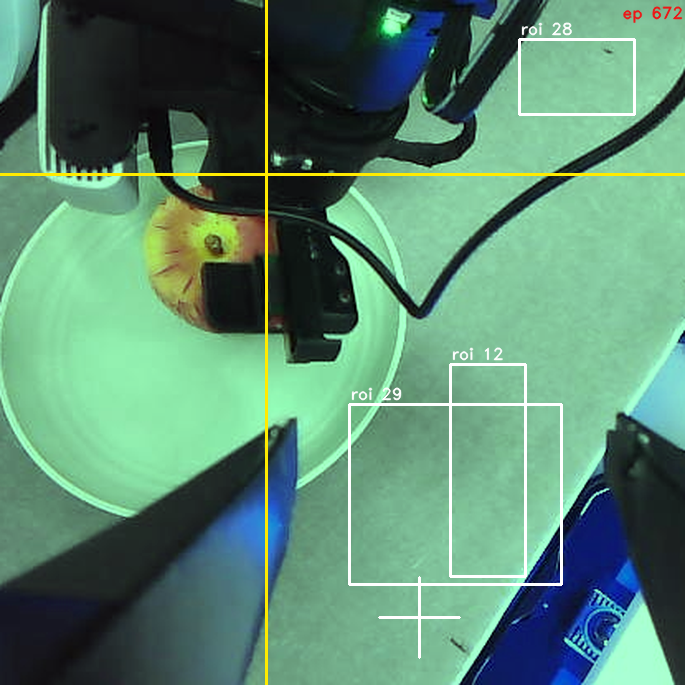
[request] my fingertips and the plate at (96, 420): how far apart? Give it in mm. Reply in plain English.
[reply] Looks like 313 millimeters.
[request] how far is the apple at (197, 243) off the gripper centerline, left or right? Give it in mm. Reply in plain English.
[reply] Roughly 117 millimeters to the left for the apple at (197, 243).
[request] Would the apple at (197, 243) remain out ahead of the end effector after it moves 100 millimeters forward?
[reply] yes
